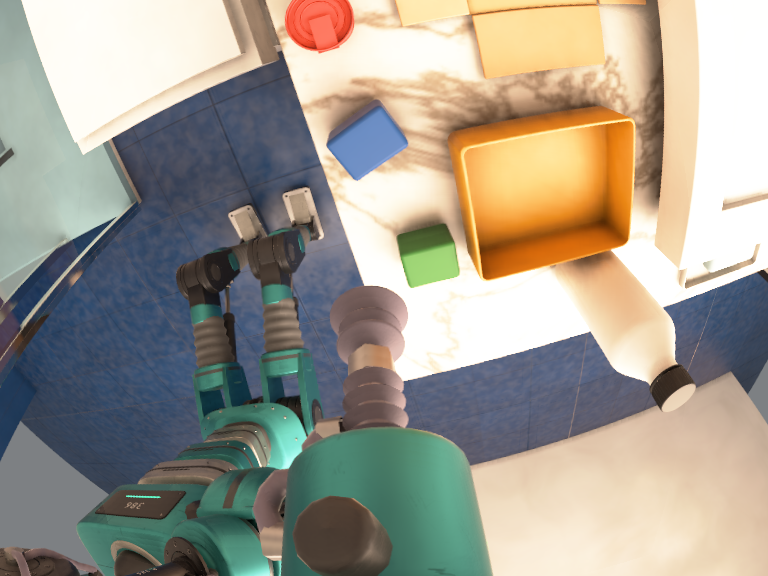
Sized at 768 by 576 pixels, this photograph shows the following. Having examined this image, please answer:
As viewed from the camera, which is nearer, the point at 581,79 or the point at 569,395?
the point at 581,79

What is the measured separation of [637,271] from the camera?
1.374 feet

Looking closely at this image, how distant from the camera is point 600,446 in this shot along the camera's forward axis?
2.184m

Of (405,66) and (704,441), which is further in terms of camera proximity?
(704,441)

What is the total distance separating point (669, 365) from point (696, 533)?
2.449 meters

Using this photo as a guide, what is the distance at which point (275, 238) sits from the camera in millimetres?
852

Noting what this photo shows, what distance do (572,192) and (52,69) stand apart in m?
0.863

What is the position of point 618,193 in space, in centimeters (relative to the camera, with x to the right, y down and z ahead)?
(22.6, -9.1, 32.6)

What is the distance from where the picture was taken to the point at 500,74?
27.9 centimetres

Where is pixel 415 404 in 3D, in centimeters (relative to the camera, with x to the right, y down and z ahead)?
(15.9, 58.8, 192.4)

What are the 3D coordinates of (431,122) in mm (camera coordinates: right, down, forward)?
(40, -139, 310)

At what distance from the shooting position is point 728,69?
7.90 inches

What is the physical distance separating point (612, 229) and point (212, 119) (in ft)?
3.742

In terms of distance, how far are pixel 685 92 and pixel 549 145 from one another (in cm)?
13.9

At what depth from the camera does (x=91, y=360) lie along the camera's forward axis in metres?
1.635

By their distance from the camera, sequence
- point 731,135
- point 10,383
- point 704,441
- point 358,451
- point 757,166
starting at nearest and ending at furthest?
point 358,451 < point 731,135 < point 757,166 < point 10,383 < point 704,441

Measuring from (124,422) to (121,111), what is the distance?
213.4 centimetres

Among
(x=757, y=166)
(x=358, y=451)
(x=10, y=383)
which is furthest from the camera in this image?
(x=10, y=383)

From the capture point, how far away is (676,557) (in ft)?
4.678

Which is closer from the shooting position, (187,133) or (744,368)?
(187,133)

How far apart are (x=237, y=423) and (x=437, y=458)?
759 millimetres

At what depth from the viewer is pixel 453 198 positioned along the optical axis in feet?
1.159

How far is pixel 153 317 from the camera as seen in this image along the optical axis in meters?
1.496
